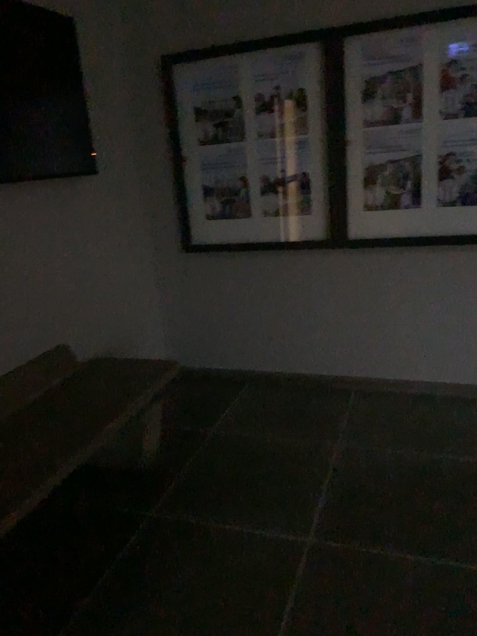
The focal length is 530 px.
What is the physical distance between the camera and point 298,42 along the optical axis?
276 cm

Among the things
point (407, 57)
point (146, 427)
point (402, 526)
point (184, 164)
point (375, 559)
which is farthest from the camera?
point (184, 164)

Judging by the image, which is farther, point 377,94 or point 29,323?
point 377,94

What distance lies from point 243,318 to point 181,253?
577 millimetres

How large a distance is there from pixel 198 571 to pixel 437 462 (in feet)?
3.93

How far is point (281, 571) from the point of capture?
186 cm

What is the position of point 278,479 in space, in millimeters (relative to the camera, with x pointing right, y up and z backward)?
(185, -763, -2387)

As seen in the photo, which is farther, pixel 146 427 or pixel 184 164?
pixel 184 164

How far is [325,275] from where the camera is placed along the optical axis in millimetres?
3094

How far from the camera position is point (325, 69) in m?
2.76

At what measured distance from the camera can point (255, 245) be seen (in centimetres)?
315

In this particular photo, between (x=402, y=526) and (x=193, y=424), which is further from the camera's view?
(x=193, y=424)

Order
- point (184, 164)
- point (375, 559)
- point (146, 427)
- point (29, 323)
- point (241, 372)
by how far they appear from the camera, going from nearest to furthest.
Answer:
1. point (375, 559)
2. point (29, 323)
3. point (146, 427)
4. point (184, 164)
5. point (241, 372)

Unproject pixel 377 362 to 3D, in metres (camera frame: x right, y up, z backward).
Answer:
(0.84, -0.31, -3.15)

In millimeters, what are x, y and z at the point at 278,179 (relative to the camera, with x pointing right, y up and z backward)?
(234, 758, -3021)

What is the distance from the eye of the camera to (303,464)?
8.16 ft

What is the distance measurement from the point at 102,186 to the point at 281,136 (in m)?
1.06

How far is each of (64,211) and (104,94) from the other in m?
0.83

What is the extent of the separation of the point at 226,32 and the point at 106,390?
206 cm

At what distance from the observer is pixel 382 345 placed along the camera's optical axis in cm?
311

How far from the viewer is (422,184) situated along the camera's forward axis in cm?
275

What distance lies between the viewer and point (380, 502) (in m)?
2.17

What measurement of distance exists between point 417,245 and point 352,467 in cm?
125
